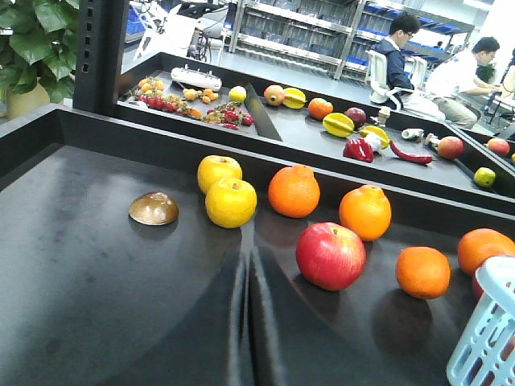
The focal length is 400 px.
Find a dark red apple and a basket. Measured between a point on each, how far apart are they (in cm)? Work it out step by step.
Dark red apple: pixel (449, 145), depth ≈ 133.2 cm
Basket: pixel (481, 359), depth ≈ 42.0 cm
Difference across the image ≈ 51.8 cm
Depth difference = 133.2 − 42.0 = 91.2 cm
Distance = √(difference across the image² + depth difference²) = √(51.8² + 91.2²) = 104.9 cm
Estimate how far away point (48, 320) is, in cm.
39.9
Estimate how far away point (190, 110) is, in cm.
110.4
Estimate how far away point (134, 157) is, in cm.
77.9
